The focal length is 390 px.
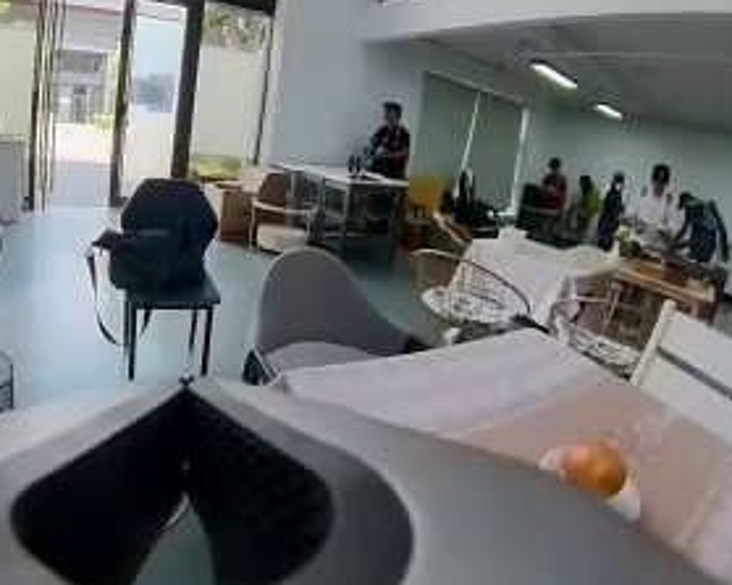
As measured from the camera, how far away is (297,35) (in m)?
3.730

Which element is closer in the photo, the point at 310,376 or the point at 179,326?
the point at 310,376

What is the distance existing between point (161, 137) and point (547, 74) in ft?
15.090

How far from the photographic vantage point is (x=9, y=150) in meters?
2.192

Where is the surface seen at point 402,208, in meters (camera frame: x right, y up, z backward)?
(0.392, 0.831, -4.148)

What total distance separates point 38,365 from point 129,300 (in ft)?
2.133

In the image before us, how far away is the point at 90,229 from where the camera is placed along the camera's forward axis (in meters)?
2.807

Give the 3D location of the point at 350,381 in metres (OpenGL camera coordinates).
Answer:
(-0.022, -0.142, -0.666)

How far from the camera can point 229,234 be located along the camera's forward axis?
3476mm

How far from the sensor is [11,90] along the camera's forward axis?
225.0 centimetres

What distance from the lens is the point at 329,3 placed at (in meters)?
3.810

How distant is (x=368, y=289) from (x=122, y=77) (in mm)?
3084

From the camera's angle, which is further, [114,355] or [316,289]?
[114,355]

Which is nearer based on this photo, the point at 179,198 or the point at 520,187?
the point at 179,198

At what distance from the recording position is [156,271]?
1.370 meters

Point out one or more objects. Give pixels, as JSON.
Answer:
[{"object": "food", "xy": [591, 470]}]

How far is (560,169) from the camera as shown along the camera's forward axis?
6635 millimetres

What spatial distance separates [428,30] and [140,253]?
3812 millimetres
